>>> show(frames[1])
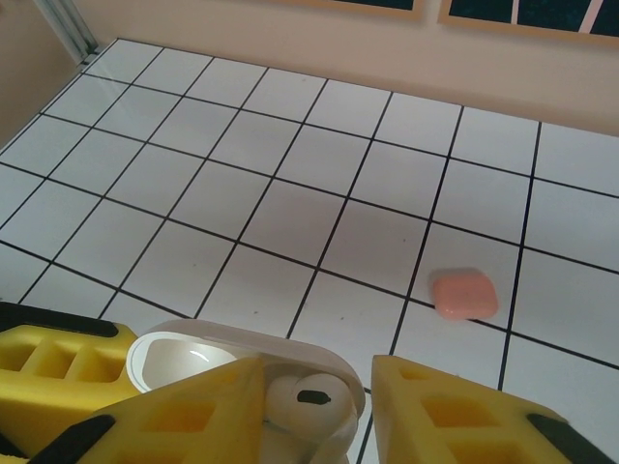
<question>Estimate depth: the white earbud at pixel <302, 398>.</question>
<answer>8.5 centimetres</answer>
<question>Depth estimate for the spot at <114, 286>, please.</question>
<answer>42.7 centimetres</answer>
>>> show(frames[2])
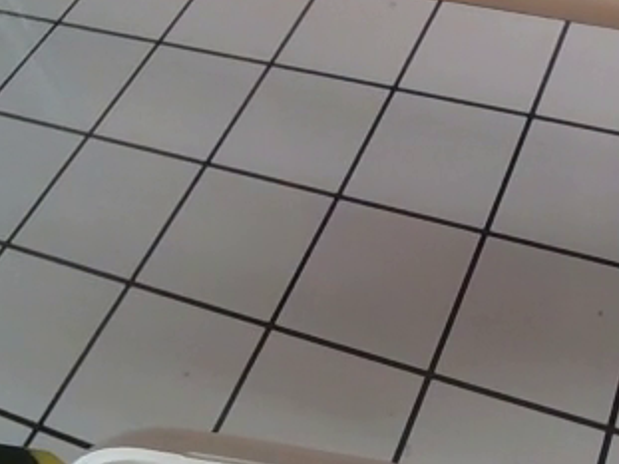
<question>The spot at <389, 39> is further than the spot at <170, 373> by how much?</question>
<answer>13.0 centimetres</answer>
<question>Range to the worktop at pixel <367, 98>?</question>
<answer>56.0 centimetres</answer>
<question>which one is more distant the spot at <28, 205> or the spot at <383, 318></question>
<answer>The spot at <28, 205></answer>
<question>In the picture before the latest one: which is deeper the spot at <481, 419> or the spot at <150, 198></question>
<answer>The spot at <150, 198></answer>
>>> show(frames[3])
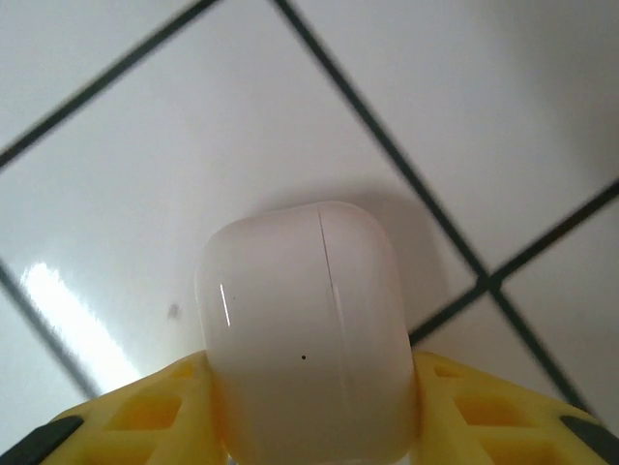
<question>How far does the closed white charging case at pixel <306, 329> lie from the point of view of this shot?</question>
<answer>7.4 centimetres</answer>
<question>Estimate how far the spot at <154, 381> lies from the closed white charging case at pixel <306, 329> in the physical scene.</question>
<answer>3.2 centimetres</answer>
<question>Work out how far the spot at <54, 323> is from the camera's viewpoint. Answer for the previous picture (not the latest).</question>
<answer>50.0 centimetres</answer>
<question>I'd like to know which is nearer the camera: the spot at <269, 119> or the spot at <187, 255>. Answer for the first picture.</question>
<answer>The spot at <187, 255></answer>
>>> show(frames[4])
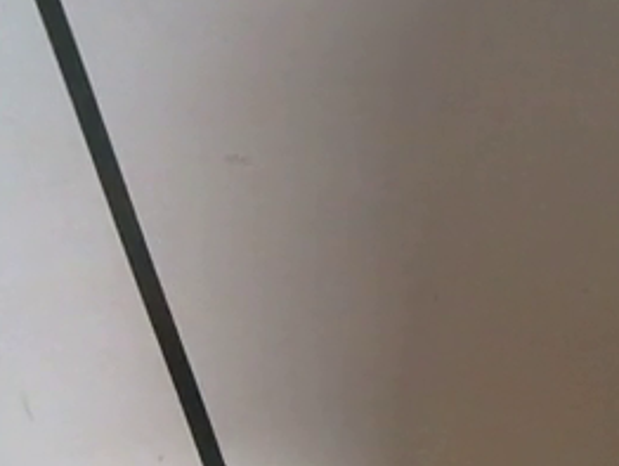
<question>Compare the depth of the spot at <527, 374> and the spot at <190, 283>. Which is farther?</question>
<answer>The spot at <190, 283></answer>
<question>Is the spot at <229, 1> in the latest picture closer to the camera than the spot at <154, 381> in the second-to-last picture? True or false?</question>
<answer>False</answer>
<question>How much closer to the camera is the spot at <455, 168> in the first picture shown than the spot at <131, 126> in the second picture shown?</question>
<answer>11.9 centimetres</answer>
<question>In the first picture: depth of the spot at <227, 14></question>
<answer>55.8 centimetres</answer>
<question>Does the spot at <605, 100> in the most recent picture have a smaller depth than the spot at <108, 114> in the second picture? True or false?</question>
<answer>True</answer>
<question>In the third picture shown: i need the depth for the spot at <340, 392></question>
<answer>7.4 centimetres</answer>
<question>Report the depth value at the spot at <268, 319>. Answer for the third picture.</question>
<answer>7.5 centimetres</answer>
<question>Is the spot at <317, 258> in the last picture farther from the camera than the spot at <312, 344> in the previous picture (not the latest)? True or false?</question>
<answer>True</answer>
